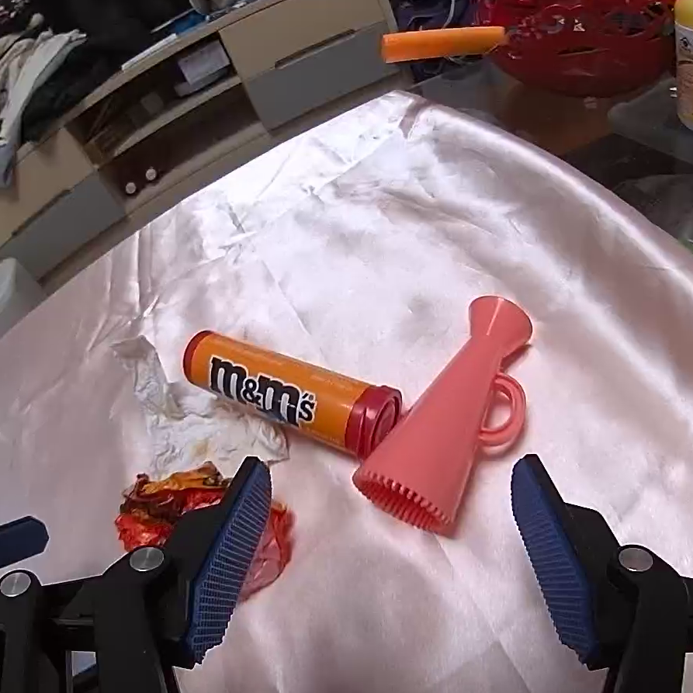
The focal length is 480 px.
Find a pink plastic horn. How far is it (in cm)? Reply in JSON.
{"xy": [416, 473], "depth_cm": 14.4}
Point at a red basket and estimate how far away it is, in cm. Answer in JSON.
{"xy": [583, 7], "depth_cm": 23.0}
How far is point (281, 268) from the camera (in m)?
0.286
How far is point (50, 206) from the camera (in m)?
1.146
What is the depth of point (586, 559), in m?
0.076
